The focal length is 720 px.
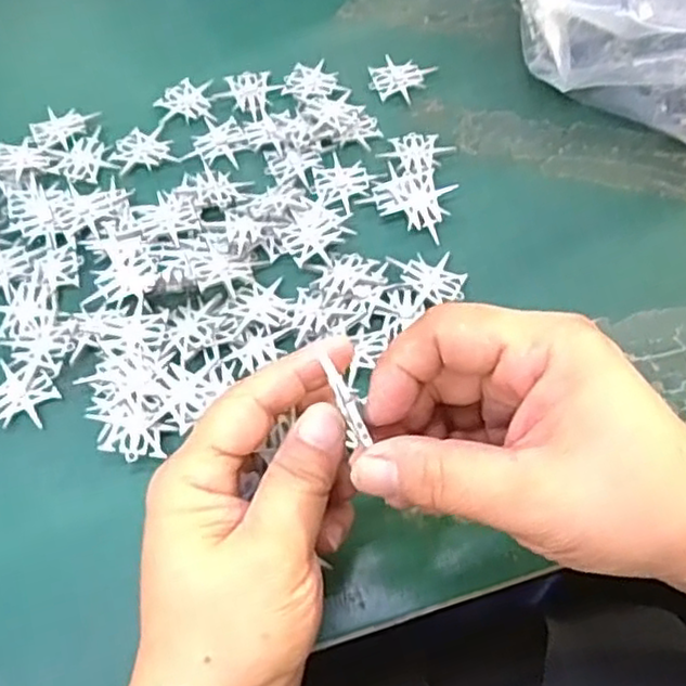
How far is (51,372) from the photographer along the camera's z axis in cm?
34.4

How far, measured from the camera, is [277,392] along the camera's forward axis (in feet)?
0.798

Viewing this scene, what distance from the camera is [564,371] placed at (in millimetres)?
205

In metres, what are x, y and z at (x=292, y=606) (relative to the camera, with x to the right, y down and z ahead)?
(-0.015, 0.078, 0.220)

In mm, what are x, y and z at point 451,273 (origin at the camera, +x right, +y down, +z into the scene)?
(54, -35, 357)

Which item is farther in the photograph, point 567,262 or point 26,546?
point 567,262

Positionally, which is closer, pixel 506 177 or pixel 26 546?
pixel 26 546

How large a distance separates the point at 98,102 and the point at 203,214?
0.113 meters

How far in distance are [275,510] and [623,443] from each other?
0.346 feet

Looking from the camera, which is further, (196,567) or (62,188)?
(62,188)

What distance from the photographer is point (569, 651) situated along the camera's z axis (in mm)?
304

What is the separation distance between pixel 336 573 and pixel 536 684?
98 mm

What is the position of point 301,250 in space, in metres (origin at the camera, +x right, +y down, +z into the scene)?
(-0.021, -0.046, 0.360)

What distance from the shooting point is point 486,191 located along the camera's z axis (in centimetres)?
38.0

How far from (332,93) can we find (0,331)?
0.219m

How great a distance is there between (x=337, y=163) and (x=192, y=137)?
0.086 metres

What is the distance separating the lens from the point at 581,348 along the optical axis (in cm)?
20.7

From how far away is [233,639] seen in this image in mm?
215

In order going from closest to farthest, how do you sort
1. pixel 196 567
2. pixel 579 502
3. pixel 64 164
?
pixel 579 502
pixel 196 567
pixel 64 164

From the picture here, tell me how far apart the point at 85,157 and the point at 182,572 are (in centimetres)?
26.7

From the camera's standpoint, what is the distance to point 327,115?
0.400 m

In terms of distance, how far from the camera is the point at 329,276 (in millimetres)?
355

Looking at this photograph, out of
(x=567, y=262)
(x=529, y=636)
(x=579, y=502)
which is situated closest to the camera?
(x=579, y=502)
